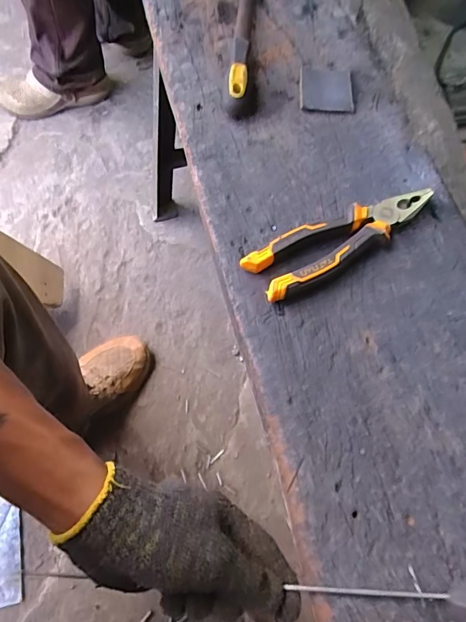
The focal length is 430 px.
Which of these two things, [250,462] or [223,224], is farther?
[250,462]

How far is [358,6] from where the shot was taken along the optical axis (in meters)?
1.016

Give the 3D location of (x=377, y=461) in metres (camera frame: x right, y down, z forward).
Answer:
(0.113, 0.117, 0.339)

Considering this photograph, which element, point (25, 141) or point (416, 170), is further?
point (25, 141)

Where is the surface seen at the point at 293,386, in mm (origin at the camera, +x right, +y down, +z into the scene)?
(51, 62, 361)

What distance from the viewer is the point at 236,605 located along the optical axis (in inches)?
11.44

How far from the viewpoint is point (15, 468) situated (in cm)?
26.1

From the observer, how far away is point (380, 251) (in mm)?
413

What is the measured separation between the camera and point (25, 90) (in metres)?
0.995

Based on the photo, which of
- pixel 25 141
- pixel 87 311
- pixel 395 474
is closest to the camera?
pixel 395 474

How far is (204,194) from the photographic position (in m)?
0.440

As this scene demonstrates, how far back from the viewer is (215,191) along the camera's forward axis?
0.439 m

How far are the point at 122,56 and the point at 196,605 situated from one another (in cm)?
121.7

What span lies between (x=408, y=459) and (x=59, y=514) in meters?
0.255

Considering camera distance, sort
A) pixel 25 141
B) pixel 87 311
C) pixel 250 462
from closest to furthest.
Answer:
pixel 250 462, pixel 87 311, pixel 25 141

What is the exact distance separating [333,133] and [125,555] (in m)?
0.436

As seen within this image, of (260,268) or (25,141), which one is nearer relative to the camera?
(260,268)

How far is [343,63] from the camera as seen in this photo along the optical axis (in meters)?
0.507

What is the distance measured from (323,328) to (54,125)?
929 millimetres

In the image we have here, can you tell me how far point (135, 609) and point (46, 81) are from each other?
1043 millimetres

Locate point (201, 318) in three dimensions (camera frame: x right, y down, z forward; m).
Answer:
(-0.061, 0.014, 0.828)

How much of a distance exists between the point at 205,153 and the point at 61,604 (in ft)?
2.139

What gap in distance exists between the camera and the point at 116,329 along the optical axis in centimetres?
82.7
